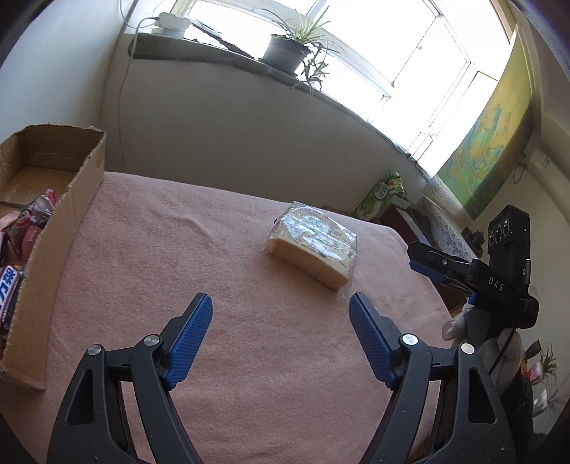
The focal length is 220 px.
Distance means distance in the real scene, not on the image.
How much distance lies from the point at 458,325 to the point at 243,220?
279mm

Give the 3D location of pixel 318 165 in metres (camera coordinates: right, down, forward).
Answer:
(0.141, -0.271, 0.794)

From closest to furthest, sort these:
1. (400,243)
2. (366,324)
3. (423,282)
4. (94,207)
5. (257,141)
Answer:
(366,324) < (94,207) < (423,282) < (400,243) < (257,141)

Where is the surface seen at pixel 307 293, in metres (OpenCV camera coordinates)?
(0.030, 0.063, 0.239)

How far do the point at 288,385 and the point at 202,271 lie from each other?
5.08 inches

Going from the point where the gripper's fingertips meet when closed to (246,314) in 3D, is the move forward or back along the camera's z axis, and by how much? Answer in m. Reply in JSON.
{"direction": "forward", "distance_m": 0.056}

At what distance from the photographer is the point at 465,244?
93.6 centimetres

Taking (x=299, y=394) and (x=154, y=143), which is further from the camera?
(x=154, y=143)

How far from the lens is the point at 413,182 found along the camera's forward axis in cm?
102.0

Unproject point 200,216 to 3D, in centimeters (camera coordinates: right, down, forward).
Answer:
(-9.4, -2.4, 24.2)

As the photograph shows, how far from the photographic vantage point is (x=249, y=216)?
0.928 feet

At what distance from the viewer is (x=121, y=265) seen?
15.4 cm

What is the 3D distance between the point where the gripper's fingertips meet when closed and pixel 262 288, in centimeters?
8.8

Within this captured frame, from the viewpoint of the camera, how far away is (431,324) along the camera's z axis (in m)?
0.303

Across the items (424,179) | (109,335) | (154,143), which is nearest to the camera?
(109,335)

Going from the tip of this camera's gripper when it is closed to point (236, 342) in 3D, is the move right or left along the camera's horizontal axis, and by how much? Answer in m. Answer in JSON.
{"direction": "left", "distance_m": 0.037}

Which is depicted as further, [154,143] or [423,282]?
[154,143]

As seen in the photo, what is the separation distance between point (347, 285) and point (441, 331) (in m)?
0.238

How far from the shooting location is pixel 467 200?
4.268 ft

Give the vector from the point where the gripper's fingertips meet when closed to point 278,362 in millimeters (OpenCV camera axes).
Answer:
(-2, 73, 35)

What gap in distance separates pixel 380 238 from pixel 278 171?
0.462m

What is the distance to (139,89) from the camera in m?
0.403

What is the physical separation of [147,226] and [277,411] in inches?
8.20

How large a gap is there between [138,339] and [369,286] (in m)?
0.296

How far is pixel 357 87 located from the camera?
124.9 centimetres

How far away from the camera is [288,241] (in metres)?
0.238

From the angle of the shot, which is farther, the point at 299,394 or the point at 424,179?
the point at 424,179
